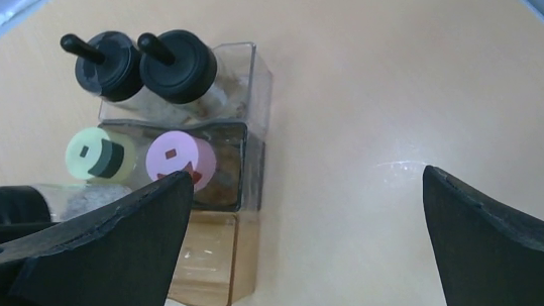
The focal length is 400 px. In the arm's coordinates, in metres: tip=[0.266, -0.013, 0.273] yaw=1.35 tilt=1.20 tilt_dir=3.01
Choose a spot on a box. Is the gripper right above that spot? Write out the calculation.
Box: pixel (202, 262)
Spot straight below the gripper: (372, 228)
Gap right in the picture ≈ -0.172 m
Gap up in the picture ≈ -0.029 m
Picture right, in the arm's axes = (cos(yaw), sin(yaw)) = (cos(1.35), sin(1.35)) = (0.219, 0.976)
Picture up, in the arm's axes = (-sin(yaw), cos(yaw)) = (-0.976, 0.219)
Move = gap right × picture right + gap up × picture up = -0.172 × (0.219, 0.976) + (-0.029) × (-0.976, 0.219) = (-0.009, -0.174) m
New position = tip + move = (0.266, -0.013) + (-0.009, -0.174) = (0.257, -0.187) m
Length of the move = √((-0.009)² + (-0.174)²) = 0.174 m
Lined up (within 0.02 m)? 0.174 ≥ 0.02, so no
